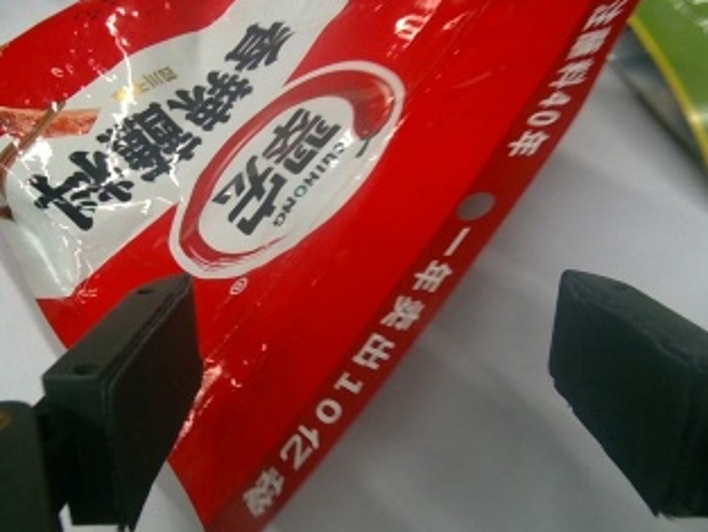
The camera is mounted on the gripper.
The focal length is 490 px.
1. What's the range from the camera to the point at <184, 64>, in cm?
19.6 centimeters
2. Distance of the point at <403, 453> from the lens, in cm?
11.3 centimeters
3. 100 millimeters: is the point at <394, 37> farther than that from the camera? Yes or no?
yes
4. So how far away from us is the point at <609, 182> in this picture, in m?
0.145 meters
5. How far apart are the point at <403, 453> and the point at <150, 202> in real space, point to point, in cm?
11.5 centimeters
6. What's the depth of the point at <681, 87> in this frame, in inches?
5.5 inches
